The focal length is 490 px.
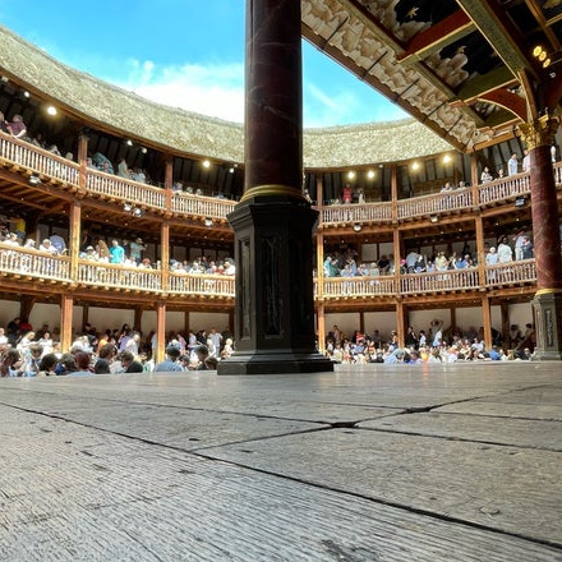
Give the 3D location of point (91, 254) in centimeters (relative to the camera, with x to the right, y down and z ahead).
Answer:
(-542, -72, 1440)

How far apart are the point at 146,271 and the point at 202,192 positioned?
5293mm

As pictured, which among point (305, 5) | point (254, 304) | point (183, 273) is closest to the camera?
point (254, 304)

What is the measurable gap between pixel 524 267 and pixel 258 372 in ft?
42.9

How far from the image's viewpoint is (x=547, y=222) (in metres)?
6.94

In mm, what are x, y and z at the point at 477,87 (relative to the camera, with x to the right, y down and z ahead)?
(3188, -3124, 8024)

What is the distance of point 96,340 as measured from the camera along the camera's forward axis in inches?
591

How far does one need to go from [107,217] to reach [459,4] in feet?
40.0

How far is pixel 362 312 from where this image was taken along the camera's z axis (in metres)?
19.0

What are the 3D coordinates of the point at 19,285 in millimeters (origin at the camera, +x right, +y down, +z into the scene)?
(-6266, 136, 12118)

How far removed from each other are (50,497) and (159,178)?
18.0m

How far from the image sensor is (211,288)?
1567cm

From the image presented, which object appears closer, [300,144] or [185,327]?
[300,144]

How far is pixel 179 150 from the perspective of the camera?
1640 cm

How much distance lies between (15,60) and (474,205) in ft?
45.2

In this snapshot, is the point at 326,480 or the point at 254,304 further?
the point at 254,304

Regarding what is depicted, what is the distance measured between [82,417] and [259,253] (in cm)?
219

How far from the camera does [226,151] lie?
18.7 meters

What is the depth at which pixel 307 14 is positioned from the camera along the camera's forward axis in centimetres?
666

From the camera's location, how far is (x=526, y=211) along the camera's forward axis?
15.3 metres

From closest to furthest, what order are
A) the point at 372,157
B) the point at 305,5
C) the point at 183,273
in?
the point at 305,5 → the point at 183,273 → the point at 372,157

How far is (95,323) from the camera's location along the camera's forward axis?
16.0m

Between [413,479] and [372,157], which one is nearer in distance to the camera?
[413,479]
